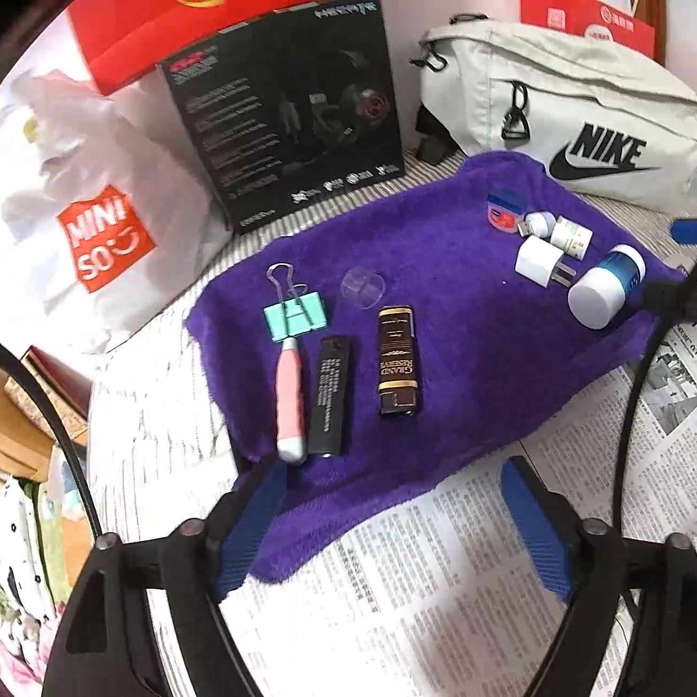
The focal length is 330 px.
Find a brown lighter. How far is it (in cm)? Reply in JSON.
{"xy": [397, 361], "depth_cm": 20.1}
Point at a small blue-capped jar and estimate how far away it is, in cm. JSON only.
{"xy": [502, 212], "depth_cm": 24.9}
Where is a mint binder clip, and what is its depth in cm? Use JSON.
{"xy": [295, 318], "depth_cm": 22.9}
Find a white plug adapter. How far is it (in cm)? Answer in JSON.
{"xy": [539, 263], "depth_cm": 21.3}
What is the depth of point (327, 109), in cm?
24.4
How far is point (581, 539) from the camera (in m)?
0.07
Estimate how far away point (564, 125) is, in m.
0.23
